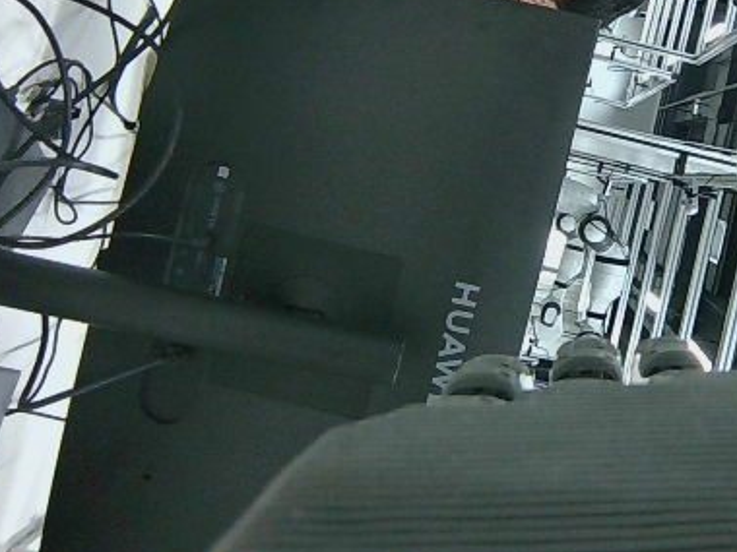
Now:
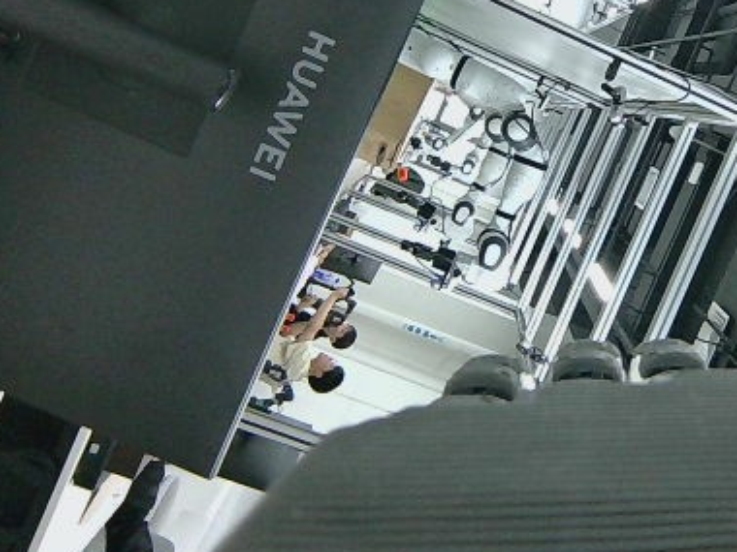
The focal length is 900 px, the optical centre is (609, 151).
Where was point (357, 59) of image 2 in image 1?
[502, 298]
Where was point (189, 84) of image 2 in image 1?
[362, 369]
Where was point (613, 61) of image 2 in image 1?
[679, 156]
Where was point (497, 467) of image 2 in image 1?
on the gripper
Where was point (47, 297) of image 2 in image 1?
out of view
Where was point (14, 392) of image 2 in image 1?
out of view
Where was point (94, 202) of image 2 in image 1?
hidden
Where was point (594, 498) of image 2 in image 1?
on the gripper
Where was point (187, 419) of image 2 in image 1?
out of view
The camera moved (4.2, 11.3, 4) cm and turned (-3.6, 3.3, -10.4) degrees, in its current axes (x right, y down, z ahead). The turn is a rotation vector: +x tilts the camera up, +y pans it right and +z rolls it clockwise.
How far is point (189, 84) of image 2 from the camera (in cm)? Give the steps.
Match in image 1: (362, 369)
Lens distortion: small
Without the rotation = (362, 369) rotated by (3.6, -3.3, 10.4) degrees = (278, 261)
Disparity in y = 261 - 84 = 177 px
Pixels from centre = 261 - 151 = 110 px
Depth = (focal length * move down - pixels from centre * move ahead) / disparity = (900 * 11.3 - 110 * 4) / 177 = (10170 - 440) / 177 = 9730 / 177 = 55.0 cm
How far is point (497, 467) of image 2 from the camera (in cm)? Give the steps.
Match in image 1: it moves with the camera, so can't triangulate
Depth: about 8.4 cm
